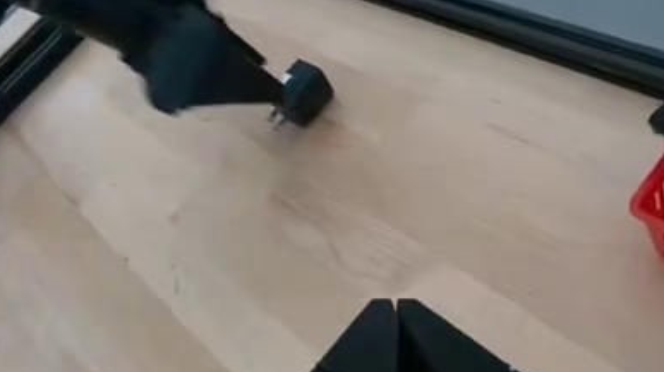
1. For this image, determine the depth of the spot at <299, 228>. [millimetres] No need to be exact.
394
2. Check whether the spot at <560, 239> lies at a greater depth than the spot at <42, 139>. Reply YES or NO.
NO.
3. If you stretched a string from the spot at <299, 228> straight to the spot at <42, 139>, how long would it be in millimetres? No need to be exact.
342
